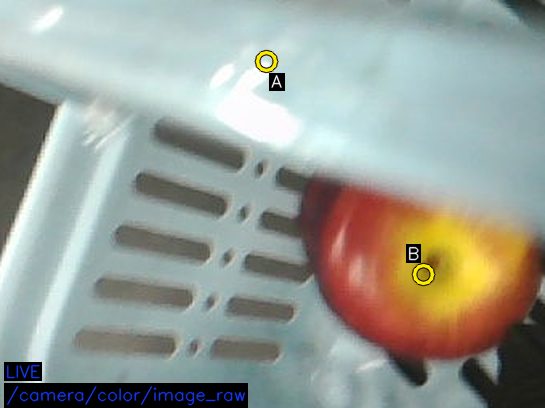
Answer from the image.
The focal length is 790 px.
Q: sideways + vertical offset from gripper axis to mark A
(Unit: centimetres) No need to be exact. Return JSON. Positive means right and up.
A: {"right_cm": 0, "up_cm": 5}
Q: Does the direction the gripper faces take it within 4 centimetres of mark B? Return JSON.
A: {"estimate": false}
